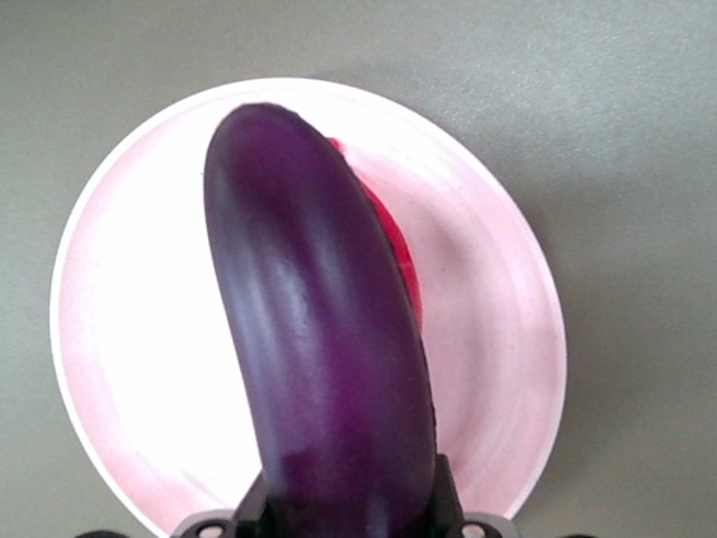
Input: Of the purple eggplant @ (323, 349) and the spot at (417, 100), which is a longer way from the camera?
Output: spot at (417, 100)
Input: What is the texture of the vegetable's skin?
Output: Smooth and glossy
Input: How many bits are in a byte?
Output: Eight bits
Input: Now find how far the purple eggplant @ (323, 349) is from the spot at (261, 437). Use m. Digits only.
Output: 0.028
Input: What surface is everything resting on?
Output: It is all on a plain grey surface.
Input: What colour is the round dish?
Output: Pale pink
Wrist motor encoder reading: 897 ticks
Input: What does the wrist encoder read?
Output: The wrist motor encoder reads 897 ticks.
